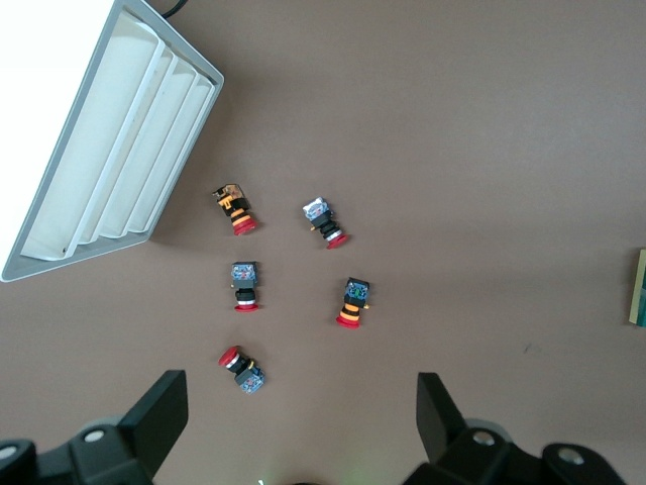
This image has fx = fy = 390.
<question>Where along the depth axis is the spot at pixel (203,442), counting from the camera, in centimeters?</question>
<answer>69.2 cm.</answer>
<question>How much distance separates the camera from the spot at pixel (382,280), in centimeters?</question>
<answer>63.5 cm.</answer>
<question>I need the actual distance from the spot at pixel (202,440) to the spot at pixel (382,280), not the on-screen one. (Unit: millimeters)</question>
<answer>428 mm.</answer>
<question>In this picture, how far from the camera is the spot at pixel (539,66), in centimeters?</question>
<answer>57.8 cm.</answer>
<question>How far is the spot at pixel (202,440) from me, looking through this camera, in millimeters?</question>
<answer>691 mm.</answer>
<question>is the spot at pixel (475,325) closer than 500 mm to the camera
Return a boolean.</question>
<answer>False</answer>
